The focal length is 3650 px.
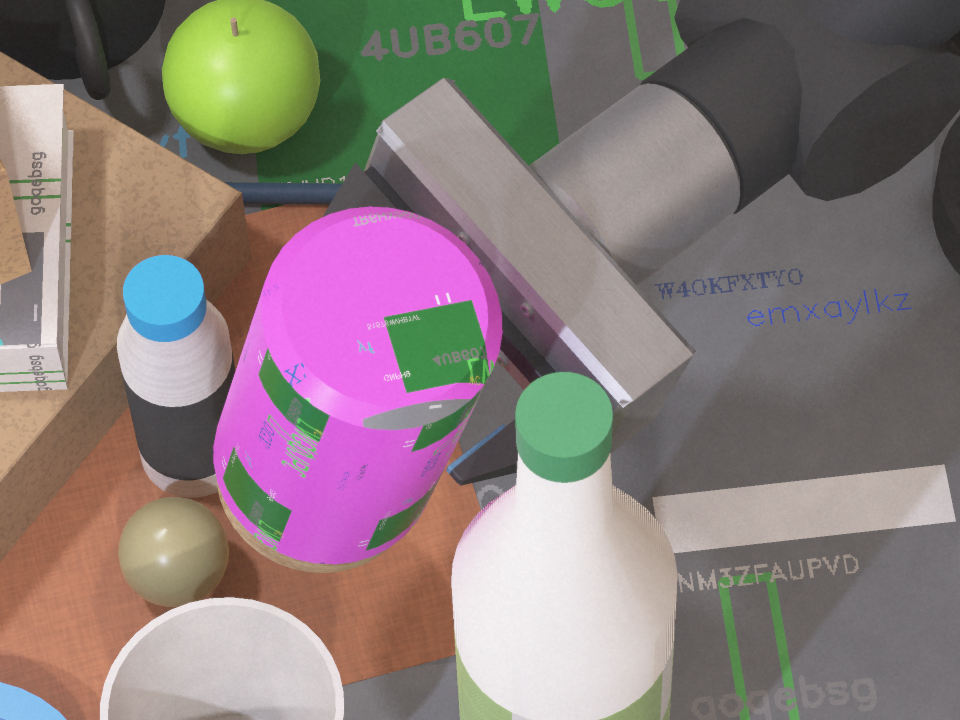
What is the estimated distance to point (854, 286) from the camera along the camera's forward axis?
1.494 metres

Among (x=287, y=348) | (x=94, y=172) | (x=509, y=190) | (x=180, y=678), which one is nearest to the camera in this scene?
(x=287, y=348)

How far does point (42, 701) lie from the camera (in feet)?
4.540

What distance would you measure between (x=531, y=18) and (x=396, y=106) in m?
0.072

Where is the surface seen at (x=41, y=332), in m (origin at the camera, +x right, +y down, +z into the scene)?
(-0.167, -0.010, 1.390)

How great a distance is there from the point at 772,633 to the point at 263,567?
20.1cm

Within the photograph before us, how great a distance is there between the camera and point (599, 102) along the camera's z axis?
154.0 cm

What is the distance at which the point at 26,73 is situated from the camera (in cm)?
149.0

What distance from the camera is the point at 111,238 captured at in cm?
145.0

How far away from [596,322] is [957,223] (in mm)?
255

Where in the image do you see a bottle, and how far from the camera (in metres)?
(174, 373), 1.369 metres

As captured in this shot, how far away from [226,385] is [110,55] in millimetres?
213

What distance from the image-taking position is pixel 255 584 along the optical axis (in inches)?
56.40

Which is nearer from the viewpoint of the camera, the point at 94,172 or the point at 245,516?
the point at 245,516

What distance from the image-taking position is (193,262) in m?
1.454

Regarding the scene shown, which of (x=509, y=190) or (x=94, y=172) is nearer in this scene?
(x=509, y=190)

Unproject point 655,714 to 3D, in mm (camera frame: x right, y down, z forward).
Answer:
(61, 124, 1272)

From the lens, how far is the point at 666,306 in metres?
1.491
